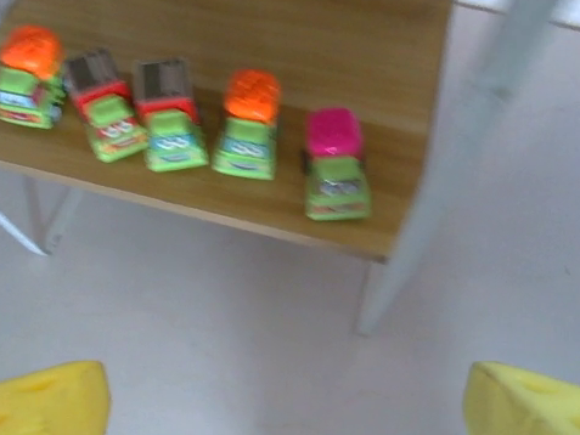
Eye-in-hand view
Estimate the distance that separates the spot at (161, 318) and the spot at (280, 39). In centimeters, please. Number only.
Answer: 23.6
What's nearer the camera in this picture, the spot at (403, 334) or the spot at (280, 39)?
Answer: spot at (280, 39)
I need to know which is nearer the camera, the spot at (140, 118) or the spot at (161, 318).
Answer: spot at (140, 118)
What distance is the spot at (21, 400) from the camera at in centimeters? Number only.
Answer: 7.3
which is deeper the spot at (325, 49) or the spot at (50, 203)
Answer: spot at (50, 203)
